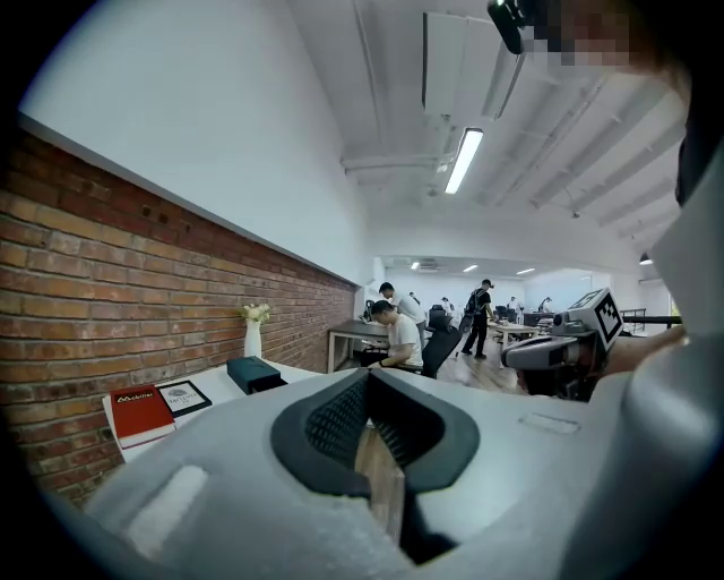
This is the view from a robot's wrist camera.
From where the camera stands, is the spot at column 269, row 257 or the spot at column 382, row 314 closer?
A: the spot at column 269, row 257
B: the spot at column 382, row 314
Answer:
A: the spot at column 269, row 257
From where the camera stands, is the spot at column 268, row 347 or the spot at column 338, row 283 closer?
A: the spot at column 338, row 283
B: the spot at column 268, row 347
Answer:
B: the spot at column 268, row 347
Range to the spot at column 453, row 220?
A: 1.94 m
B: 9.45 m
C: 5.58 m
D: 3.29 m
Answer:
D: 3.29 m
